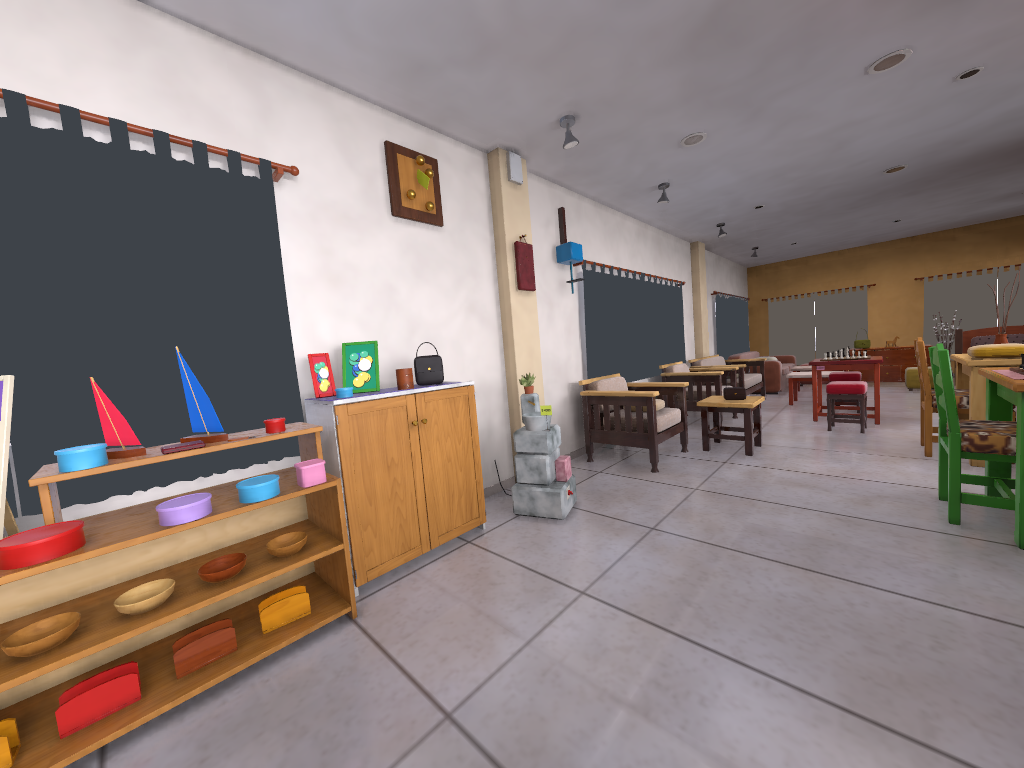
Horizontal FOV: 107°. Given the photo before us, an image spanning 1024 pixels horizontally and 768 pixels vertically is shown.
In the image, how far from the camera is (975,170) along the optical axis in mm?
3834

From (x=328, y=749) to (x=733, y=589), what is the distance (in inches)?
58.07

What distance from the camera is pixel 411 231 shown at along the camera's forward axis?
7.538ft

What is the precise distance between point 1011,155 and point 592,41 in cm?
466.4

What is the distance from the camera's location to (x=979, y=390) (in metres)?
2.486

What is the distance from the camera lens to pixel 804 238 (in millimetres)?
6073

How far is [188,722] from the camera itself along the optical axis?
112.3 cm

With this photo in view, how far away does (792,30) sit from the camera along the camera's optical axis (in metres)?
1.856

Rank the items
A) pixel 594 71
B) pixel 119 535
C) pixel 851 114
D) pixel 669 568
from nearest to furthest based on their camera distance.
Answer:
pixel 119 535, pixel 669 568, pixel 594 71, pixel 851 114

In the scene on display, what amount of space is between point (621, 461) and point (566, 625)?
2.069m

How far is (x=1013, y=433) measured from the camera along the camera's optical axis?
67.49 inches

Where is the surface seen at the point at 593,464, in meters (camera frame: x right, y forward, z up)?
(0.710, 3.284, -0.701)

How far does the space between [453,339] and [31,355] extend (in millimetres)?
1757

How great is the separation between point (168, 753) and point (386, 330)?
5.777 feet

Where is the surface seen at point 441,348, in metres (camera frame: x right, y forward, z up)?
(-0.458, 2.451, 0.231)

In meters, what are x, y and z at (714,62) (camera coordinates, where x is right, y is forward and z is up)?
(1.089, 2.027, 1.729)

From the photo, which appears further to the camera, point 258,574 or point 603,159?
point 603,159

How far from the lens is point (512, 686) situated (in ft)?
3.782

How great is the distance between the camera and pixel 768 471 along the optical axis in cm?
276.9

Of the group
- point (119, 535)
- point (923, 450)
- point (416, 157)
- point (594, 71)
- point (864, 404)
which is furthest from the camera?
point (864, 404)

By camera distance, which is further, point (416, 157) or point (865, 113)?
point (865, 113)

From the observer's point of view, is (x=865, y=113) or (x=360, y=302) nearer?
(x=360, y=302)

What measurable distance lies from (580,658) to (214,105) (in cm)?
260.3
